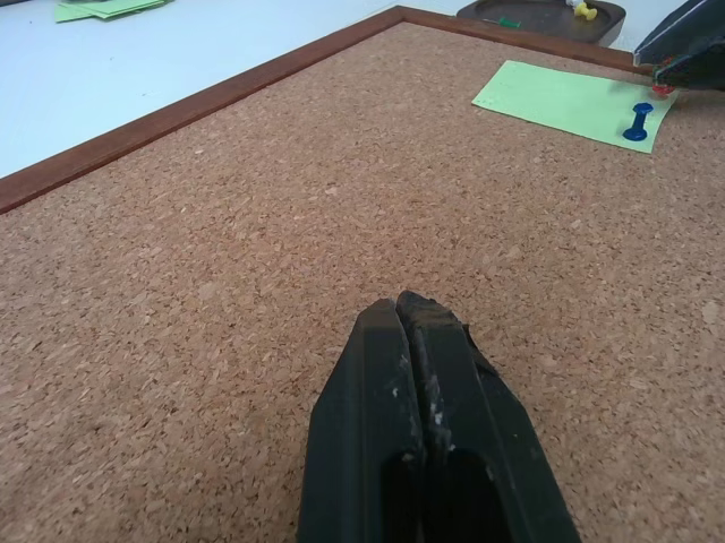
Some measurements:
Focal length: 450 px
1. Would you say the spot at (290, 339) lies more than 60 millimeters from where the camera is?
yes
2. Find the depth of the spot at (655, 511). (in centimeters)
Around 8.0 centimeters.
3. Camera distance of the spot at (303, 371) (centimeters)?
Its depth is about 10.2 centimeters.
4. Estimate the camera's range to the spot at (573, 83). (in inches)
Approximately 7.9 inches.
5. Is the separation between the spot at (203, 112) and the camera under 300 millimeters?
yes
